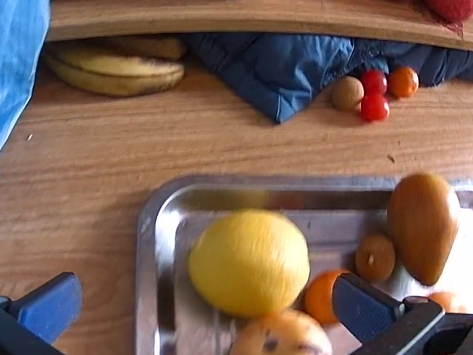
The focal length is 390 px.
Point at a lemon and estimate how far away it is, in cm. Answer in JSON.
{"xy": [248, 262], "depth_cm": 18.5}
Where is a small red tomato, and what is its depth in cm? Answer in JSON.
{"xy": [375, 106], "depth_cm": 30.4}
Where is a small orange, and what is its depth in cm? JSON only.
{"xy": [319, 293], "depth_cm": 21.0}
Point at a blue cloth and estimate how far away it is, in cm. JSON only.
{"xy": [283, 82], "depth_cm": 29.8}
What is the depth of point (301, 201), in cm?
25.8
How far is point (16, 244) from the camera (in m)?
0.228
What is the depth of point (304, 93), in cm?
30.5
